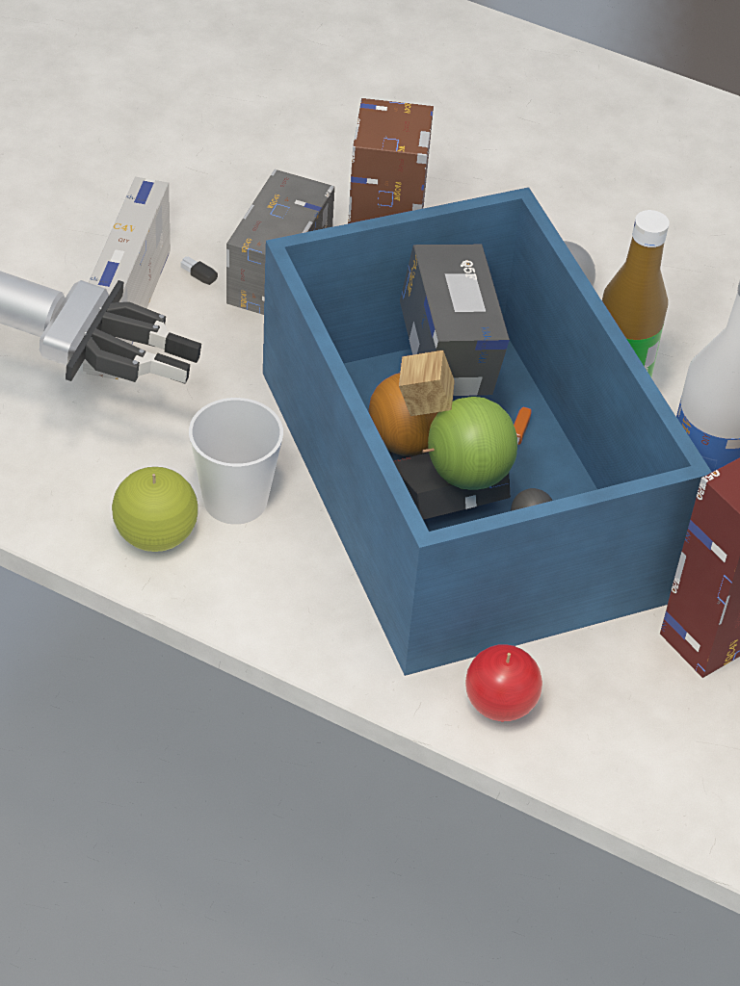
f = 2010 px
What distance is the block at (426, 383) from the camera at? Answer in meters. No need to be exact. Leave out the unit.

1.7

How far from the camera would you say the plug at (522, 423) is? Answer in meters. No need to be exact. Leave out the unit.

1.9

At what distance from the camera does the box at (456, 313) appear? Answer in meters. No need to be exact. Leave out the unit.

1.8

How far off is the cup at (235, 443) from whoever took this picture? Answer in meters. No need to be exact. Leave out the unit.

1.8

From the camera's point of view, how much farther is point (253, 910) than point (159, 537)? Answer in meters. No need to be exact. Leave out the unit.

0.5

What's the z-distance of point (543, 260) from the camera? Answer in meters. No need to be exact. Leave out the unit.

1.9

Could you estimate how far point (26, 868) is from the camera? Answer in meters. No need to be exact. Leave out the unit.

2.3

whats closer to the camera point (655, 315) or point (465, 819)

point (655, 315)

